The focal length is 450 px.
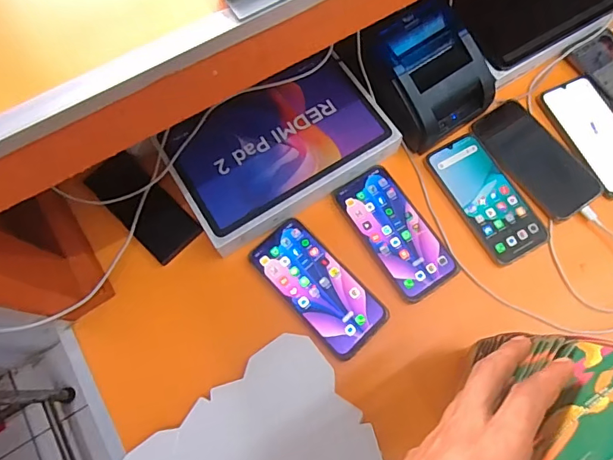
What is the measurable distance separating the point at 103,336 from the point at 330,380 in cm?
26.3

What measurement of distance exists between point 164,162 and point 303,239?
196 millimetres

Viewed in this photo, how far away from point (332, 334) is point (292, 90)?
12.27 inches

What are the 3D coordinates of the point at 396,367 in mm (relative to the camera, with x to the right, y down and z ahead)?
(100, 153, 501)

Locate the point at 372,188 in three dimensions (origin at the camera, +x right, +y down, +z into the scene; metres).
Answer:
(0.085, -0.054, 0.572)

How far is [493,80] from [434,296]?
0.946 feet

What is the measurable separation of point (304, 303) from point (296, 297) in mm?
12

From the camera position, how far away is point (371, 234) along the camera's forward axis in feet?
1.82

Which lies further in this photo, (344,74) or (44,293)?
(344,74)

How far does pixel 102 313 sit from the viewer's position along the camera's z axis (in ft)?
1.74

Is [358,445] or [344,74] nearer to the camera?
[358,445]

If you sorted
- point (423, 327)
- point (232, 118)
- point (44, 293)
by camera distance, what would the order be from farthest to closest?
1. point (232, 118)
2. point (423, 327)
3. point (44, 293)

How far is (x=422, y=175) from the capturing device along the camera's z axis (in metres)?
0.58

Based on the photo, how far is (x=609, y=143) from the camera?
1.894 ft

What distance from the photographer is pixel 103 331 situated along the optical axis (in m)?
0.53

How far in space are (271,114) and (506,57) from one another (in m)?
0.33

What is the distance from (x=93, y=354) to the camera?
52.5cm

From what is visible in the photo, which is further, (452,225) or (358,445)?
(452,225)

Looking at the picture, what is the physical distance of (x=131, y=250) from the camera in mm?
561

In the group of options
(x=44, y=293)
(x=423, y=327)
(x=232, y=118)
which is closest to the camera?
(x=44, y=293)

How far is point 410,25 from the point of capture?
0.54 m

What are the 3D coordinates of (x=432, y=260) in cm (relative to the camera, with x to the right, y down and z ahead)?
(15.4, 3.7, 54.0)

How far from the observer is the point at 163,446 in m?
0.48
